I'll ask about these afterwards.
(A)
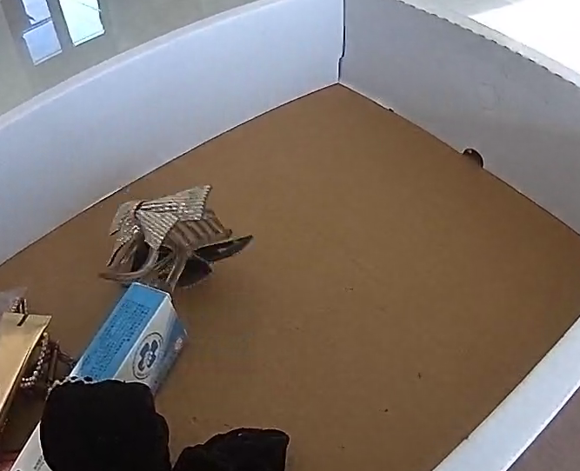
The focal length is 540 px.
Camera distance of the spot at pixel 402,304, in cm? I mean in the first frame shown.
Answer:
28.2 centimeters
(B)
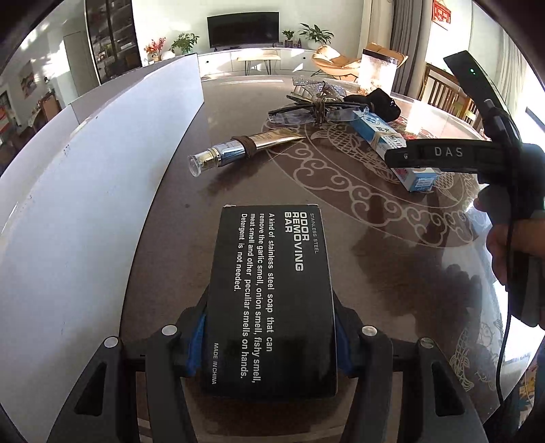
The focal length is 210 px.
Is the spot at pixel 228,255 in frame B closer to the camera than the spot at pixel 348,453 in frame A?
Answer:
yes
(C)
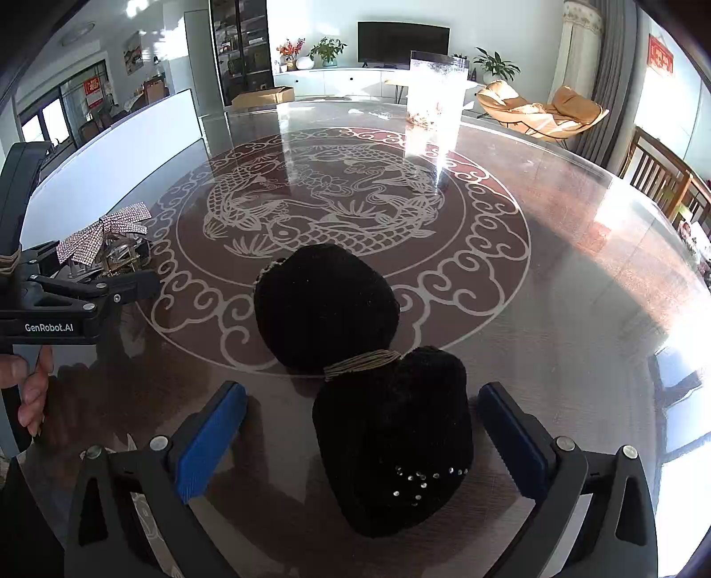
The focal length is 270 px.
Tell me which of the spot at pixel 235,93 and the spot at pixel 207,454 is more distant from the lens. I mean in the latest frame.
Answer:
the spot at pixel 235,93
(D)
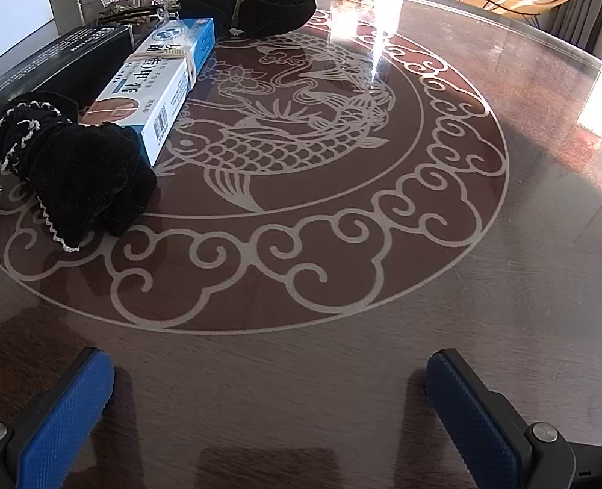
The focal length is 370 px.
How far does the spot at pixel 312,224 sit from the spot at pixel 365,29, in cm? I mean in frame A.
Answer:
17.4 centimeters
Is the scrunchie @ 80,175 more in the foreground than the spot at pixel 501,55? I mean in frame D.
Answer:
yes
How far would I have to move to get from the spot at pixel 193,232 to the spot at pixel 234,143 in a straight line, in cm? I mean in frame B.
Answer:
9.0 centimeters
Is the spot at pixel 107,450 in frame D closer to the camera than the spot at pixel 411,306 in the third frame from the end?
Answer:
yes
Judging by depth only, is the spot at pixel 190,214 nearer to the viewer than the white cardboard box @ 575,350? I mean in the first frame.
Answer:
no
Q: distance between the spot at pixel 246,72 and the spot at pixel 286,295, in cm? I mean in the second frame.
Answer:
285.8 centimeters
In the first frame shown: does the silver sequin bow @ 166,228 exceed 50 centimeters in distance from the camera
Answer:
no
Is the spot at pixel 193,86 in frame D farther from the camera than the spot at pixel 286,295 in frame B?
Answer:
yes
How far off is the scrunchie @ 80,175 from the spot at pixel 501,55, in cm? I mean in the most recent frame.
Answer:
37.8 centimeters
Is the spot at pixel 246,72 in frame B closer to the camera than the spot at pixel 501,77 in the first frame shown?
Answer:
no
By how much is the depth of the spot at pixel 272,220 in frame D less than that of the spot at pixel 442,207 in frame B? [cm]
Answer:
2.3 centimeters
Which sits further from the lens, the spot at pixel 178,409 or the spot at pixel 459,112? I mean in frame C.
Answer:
the spot at pixel 459,112
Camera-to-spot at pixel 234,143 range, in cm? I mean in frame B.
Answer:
18.0 centimeters
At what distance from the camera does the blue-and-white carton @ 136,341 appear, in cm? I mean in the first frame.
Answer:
23.0 centimeters
